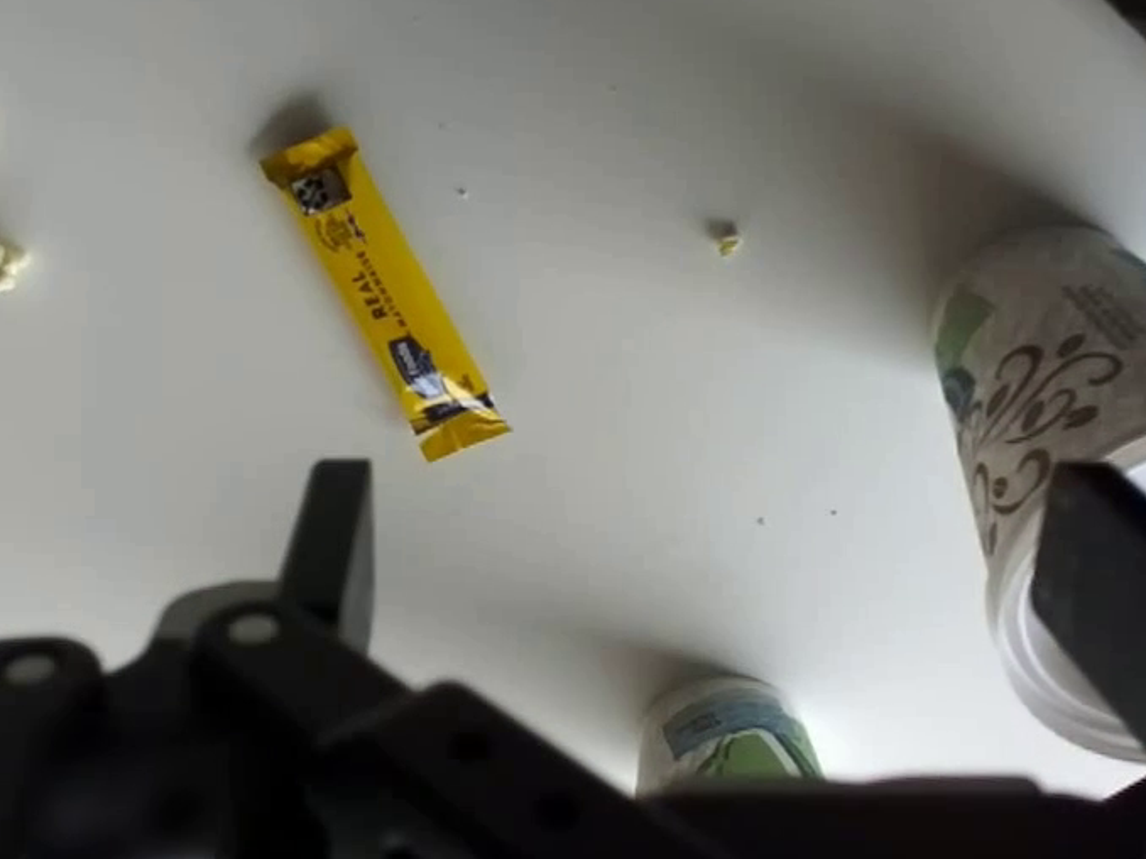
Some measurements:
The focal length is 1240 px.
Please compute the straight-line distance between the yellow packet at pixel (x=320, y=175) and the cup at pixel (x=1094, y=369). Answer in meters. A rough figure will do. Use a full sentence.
The distance separating the yellow packet at pixel (x=320, y=175) and the cup at pixel (x=1094, y=369) is roughly 0.20 m.
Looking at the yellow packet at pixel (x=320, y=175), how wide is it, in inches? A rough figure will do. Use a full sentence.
Side to side, the width of the yellow packet at pixel (x=320, y=175) is about 1 in.
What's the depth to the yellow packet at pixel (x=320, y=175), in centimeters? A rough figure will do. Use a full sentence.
The yellow packet at pixel (x=320, y=175) lies at roughly 34 cm from the camera.
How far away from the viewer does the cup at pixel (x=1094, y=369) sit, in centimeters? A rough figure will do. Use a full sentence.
The z-distance from the camera to the cup at pixel (x=1094, y=369) is 27 cm.
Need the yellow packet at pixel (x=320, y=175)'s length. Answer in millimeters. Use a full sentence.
The length of the yellow packet at pixel (x=320, y=175) is about 103 mm.
